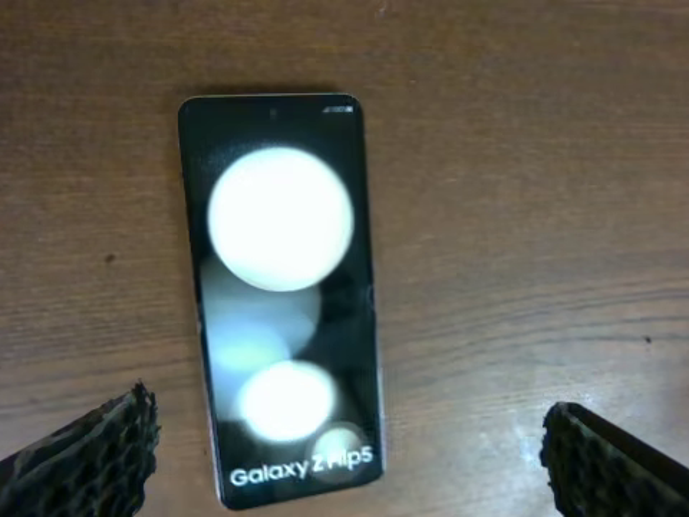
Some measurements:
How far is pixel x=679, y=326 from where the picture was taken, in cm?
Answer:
about 23.6 cm
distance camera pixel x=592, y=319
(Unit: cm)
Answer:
about 22.5 cm
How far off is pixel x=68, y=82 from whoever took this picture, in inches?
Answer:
about 6.8 in
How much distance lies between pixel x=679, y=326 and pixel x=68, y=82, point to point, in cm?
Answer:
about 30.1 cm
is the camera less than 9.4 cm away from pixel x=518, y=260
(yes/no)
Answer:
no
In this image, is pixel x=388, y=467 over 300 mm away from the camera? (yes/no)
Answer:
no
